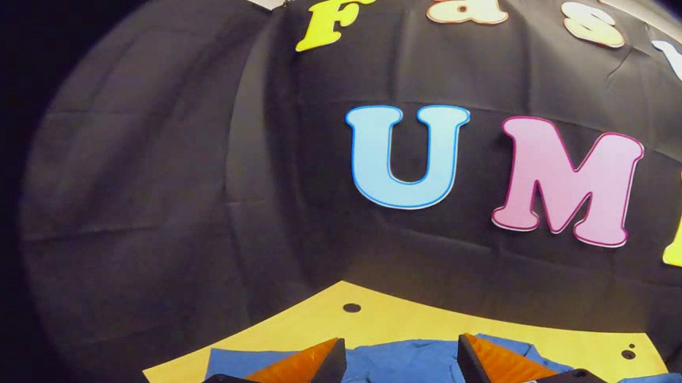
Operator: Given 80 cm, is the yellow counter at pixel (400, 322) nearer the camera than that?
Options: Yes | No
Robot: Yes
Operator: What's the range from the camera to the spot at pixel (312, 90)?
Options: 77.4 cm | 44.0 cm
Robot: 77.4 cm
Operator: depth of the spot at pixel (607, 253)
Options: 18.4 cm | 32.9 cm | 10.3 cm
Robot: 32.9 cm
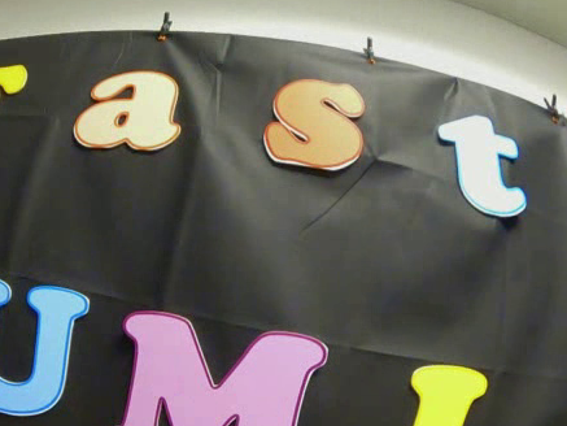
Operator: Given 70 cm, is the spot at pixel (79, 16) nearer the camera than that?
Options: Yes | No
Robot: No
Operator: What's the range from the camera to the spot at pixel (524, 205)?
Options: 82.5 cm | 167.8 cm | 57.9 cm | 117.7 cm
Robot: 82.5 cm
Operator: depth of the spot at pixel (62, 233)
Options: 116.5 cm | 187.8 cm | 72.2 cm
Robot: 72.2 cm
